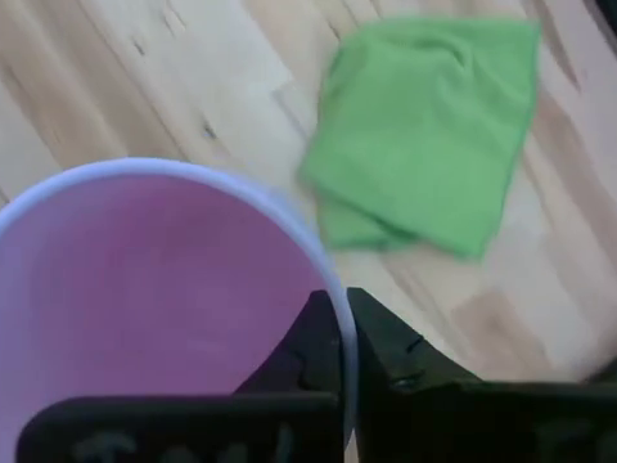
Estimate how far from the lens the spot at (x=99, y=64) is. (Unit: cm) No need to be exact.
29

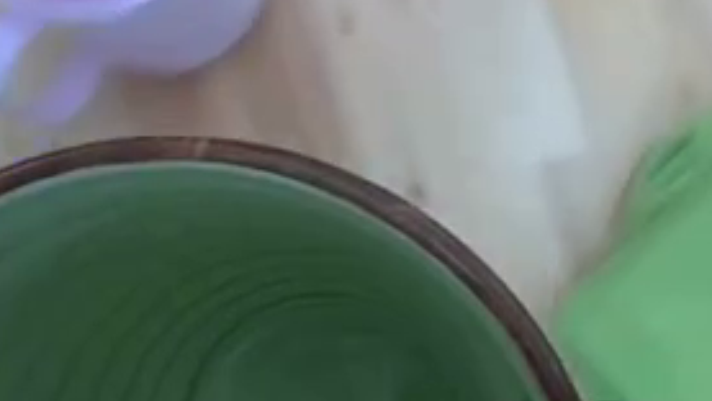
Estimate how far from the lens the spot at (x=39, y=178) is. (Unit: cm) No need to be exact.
9

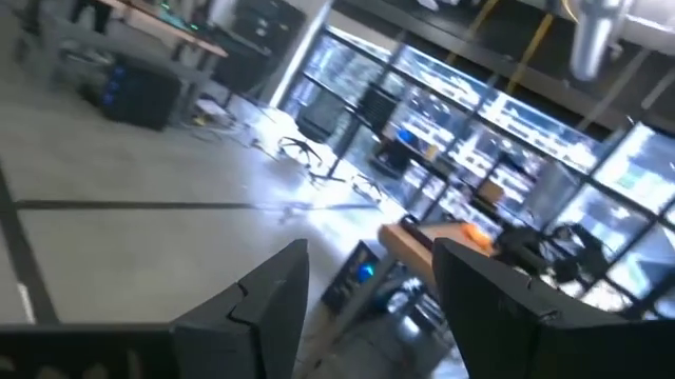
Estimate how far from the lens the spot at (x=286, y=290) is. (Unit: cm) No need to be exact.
8

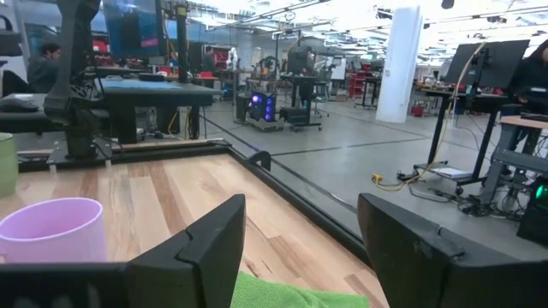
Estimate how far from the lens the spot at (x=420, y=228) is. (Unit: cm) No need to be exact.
7

